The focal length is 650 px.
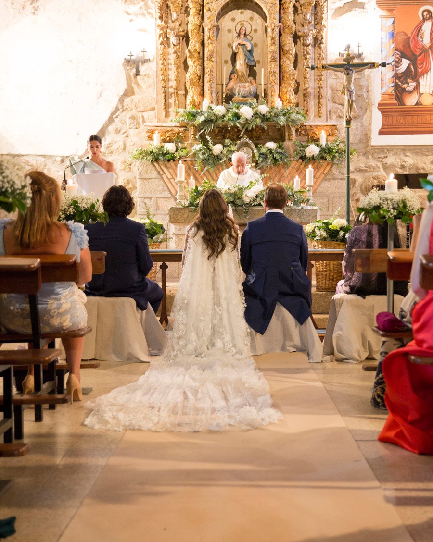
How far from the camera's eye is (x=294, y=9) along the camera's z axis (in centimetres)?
1077

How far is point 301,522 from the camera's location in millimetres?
2492

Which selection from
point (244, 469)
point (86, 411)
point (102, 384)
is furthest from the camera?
point (102, 384)

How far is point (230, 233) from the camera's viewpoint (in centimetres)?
557

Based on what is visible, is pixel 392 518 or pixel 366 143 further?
pixel 366 143

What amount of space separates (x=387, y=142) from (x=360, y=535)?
30.8ft

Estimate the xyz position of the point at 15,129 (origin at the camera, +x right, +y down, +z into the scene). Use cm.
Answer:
(-335, -237, 1088)

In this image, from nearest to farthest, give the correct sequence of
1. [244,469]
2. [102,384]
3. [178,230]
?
[244,469] < [102,384] < [178,230]

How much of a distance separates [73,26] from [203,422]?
895 centimetres

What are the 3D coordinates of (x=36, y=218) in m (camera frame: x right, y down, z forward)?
(-1.13, -0.33, 4.09)

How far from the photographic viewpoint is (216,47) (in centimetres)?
1080

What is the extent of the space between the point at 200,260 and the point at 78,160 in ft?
16.6

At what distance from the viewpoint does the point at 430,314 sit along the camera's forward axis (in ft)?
10.4

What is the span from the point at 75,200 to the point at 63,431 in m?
1.88

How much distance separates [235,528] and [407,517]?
67 centimetres

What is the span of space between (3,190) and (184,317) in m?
2.87

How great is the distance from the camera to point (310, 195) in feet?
25.9

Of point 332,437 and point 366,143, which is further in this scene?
point 366,143

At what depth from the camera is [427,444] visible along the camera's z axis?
323 cm

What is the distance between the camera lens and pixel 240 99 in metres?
10.5

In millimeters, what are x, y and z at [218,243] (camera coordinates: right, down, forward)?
(18, -230, 5523)

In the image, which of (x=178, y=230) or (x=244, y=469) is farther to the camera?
(x=178, y=230)

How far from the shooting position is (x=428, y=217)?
9.88 feet
